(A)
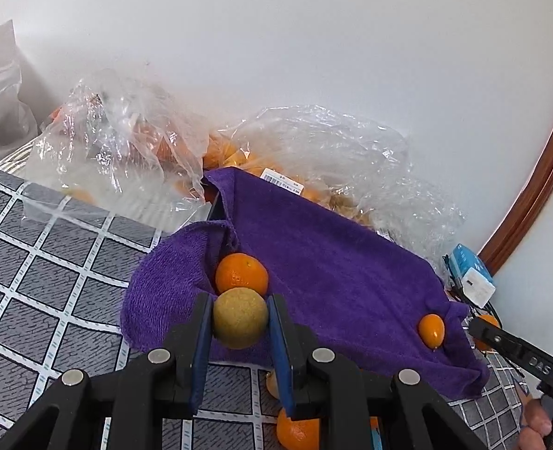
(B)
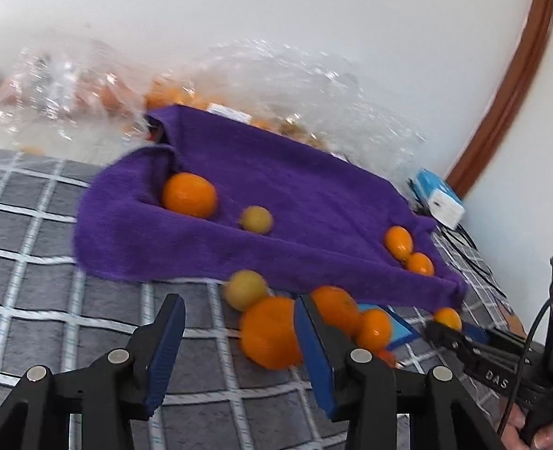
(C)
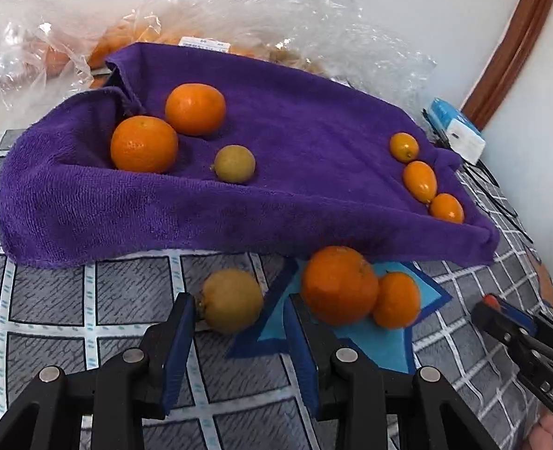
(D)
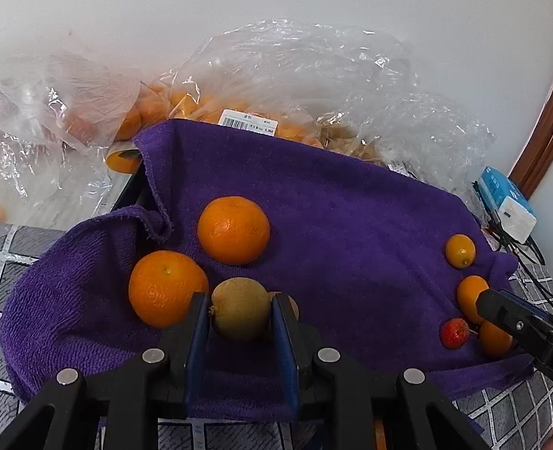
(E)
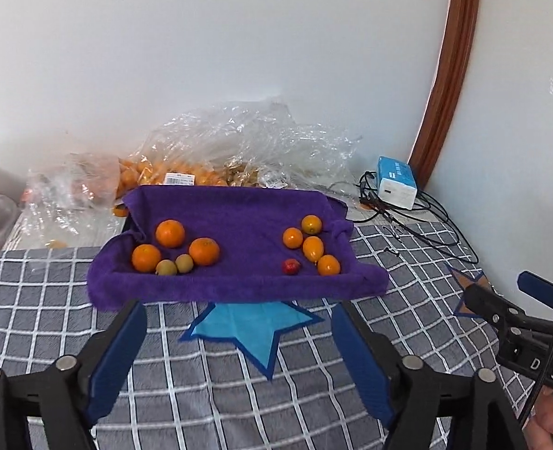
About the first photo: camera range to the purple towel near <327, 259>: 33.1 centimetres
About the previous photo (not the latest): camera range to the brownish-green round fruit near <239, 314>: 10.9 centimetres
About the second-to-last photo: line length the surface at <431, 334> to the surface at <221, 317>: 15.9 centimetres
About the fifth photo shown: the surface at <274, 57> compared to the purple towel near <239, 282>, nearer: The purple towel near <239, 282>
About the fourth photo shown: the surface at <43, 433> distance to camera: 3.7 centimetres
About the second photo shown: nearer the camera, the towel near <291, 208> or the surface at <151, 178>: The surface at <151, 178>
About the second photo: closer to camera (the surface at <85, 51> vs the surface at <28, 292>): The surface at <28, 292>
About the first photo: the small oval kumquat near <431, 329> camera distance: 27.9 centimetres
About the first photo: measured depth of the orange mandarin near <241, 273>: 20.0 centimetres
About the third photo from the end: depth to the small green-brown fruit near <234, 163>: 16.2 centimetres
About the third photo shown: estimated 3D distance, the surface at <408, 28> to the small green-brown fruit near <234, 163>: 48.4 centimetres
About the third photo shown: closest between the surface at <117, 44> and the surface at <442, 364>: The surface at <442, 364>
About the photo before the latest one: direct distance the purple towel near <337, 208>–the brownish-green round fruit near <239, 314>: 16.8 centimetres
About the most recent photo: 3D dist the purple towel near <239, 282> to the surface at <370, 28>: 59.4 centimetres
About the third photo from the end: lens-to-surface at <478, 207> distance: 31.2 centimetres
